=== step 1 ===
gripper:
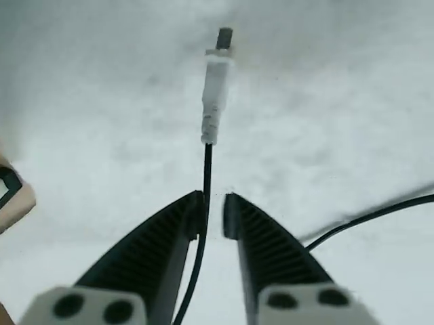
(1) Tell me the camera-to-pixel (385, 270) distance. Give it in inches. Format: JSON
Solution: {"result_in": 8.6}
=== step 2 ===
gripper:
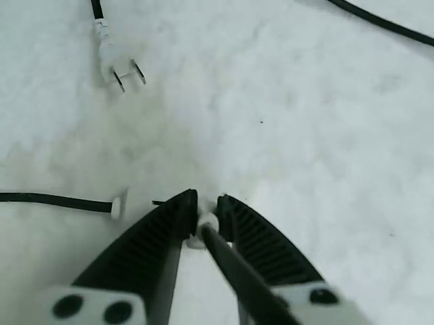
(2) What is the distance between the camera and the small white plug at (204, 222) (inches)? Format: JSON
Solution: {"result_in": 5.0}
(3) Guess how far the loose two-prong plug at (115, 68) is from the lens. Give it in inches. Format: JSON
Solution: {"result_in": 7.2}
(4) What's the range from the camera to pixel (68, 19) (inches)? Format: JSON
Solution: {"result_in": 8.1}
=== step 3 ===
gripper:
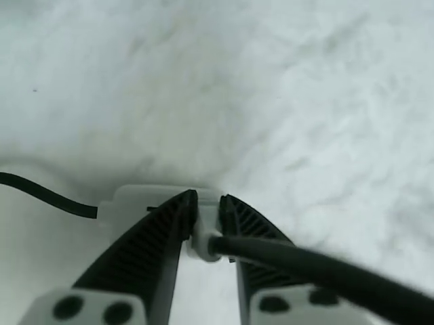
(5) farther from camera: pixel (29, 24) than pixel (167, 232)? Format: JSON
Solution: {"result": true}
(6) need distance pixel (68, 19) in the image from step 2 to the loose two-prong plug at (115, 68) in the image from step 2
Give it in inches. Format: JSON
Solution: {"result_in": 2.4}
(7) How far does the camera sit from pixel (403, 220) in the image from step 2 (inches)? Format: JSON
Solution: {"result_in": 6.4}
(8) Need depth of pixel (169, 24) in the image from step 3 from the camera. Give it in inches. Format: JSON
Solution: {"result_in": 5.2}
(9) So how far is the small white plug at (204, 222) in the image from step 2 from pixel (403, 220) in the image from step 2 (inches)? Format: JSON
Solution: {"result_in": 4.3}
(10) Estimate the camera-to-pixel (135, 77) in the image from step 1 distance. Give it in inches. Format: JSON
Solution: {"result_in": 6.6}
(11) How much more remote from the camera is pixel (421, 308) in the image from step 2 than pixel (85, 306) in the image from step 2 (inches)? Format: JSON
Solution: {"result_in": 3.3}
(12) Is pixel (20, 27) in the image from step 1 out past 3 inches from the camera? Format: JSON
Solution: {"result": true}
